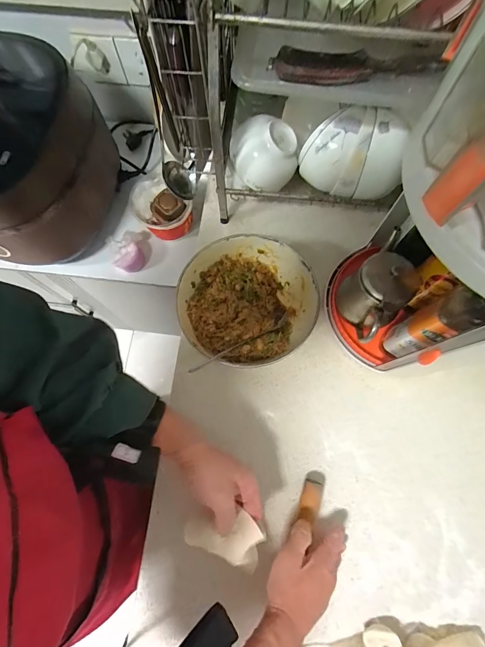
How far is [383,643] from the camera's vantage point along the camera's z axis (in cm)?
39.9

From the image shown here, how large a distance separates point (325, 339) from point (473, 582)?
37.0cm

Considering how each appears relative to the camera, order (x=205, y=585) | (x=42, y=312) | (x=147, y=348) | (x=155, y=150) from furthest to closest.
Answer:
(x=147, y=348) → (x=155, y=150) → (x=205, y=585) → (x=42, y=312)

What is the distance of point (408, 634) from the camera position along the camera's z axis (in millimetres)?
413

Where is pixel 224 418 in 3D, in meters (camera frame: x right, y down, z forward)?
(-0.027, 0.145, 0.498)

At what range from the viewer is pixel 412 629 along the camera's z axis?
16.37 inches

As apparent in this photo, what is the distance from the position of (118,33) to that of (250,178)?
1.108 feet

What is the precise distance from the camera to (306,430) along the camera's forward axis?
49.6 cm

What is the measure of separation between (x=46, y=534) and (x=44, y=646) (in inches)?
2.94

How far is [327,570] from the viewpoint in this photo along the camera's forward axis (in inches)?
15.25

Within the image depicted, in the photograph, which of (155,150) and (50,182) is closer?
(50,182)

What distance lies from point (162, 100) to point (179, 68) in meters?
0.066

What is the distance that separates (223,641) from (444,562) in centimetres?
31.3

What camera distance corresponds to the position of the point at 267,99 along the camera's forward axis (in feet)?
1.658

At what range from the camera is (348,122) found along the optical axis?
1.389 feet

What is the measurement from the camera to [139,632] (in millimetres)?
420

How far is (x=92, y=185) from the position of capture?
56.7 cm

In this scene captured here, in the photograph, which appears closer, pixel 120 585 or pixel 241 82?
pixel 241 82

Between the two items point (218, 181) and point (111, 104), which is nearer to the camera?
point (218, 181)

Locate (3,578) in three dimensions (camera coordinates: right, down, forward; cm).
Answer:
(-14.0, 14.9, 19.1)

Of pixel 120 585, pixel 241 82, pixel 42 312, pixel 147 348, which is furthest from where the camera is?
pixel 147 348

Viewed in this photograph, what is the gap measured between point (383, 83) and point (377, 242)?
8.55 inches

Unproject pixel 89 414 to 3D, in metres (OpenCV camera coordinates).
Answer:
(-0.150, 0.089, 0.319)
